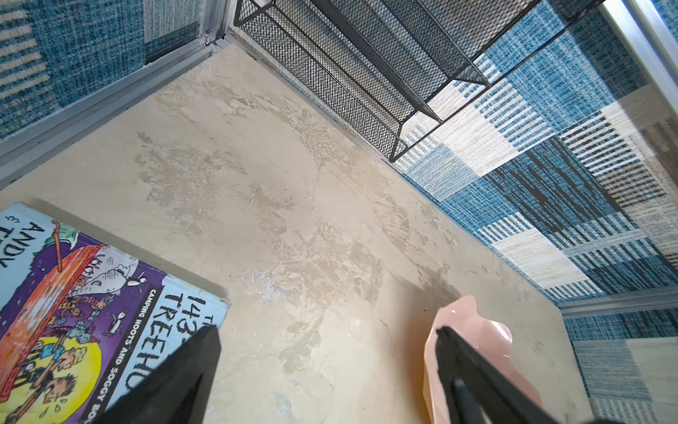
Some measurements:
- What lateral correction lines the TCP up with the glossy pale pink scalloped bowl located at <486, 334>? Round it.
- right by 28 centimetres
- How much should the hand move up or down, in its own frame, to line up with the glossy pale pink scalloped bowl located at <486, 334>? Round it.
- down by 28 centimetres
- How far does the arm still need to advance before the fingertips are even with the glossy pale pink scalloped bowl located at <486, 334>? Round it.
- 20 centimetres
